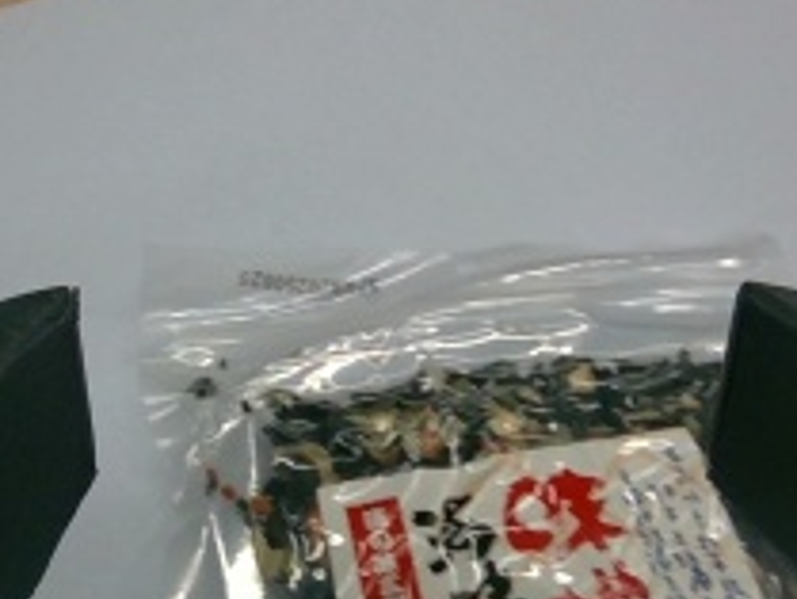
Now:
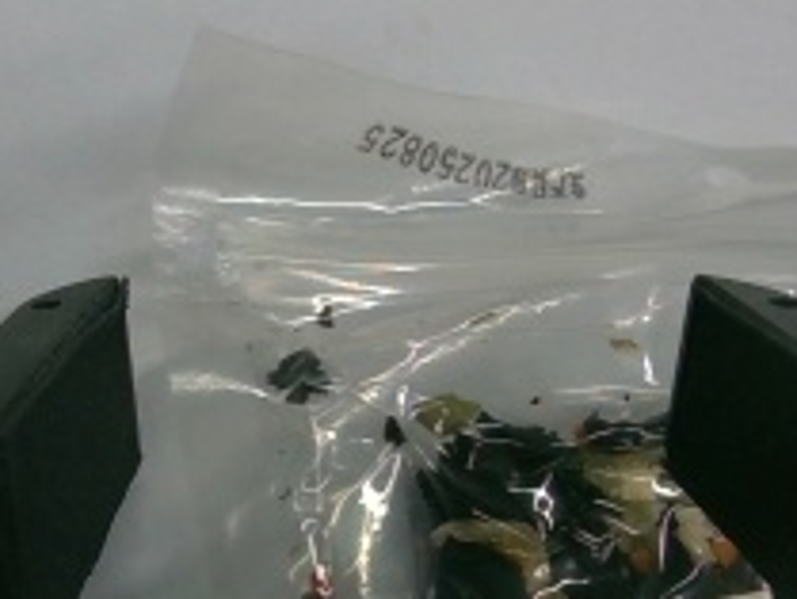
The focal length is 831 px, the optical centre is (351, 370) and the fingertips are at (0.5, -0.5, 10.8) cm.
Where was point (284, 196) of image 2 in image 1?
[203, 312]
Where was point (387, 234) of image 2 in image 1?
[257, 322]
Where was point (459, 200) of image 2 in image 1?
[295, 301]
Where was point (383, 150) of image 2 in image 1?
[252, 283]
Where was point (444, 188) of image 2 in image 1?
[289, 297]
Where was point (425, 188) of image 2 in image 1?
[278, 298]
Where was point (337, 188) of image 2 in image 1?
[229, 305]
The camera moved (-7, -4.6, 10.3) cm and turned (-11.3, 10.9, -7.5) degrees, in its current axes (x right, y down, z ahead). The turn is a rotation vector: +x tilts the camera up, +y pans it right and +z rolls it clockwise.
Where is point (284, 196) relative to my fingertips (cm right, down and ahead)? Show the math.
Match in image 1: (203, 312)
Lens distortion: small
With the camera's turn undone = (203, 312) rotated by (11.3, -10.9, 7.5) degrees = (44, 103)
Disparity in x = 44 - 284 = -240 px
Pixels from centre = 44 - 351 = -307 px
Depth = (focal length * move right - pixels from centre * move ahead) / disparity = (831 * (-7) - (-307) * 10.3) / (-240) = (-5817 - (-3162.1)) / (-240) = -2654.9 / (-240) = 11.1 cm
Right of the camera = (x - centre x) * depth / focal length = (284 - 351) * 11.1 / 831 = -0.9 cm
Down from the camera = (y - centre y) * depth / focal length = (196 - 370) * 11.1 / 831 = -2.3 cm
Offset = (right, down, depth) - fingertips = (-0.9, -2.3, 11.1) - (0.5, -0.5, 10.8) = (-1.4, -1.8, 0.3) cm
Between the fingers? maybe
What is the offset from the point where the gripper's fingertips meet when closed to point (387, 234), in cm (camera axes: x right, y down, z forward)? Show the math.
Match in image 1: (257, 322)
Lens distortion: small
With the camera's turn undone = (257, 322) rotated by (11.3, -10.9, 7.5) degrees = (104, 124)
Disparity in x = 104 - 387 = -283 px
Pixels from centre = 104 - 351 = -247 px
Depth = (focal length * move right - pixels from centre * move ahead) / disparity = (831 * (-7) - (-247) * 10.3) / (-283) = (-5817 - (-2544.1)) / (-283) = -3272.9 / (-283) = 11.6 cm
Right of the camera = (x - centre x) * depth / focal length = (387 - 351) * 11.6 / 831 = 0.5 cm
Down from the camera = (y - centre y) * depth / focal length = (234 - 370) * 11.6 / 831 = -1.9 cm
Offset = (right, down, depth) - fingertips = (0.5, -1.9, 11.6) - (0.5, -0.5, 10.8) = (0.0, -1.4, 0.8) cm
Between the fingers? maybe
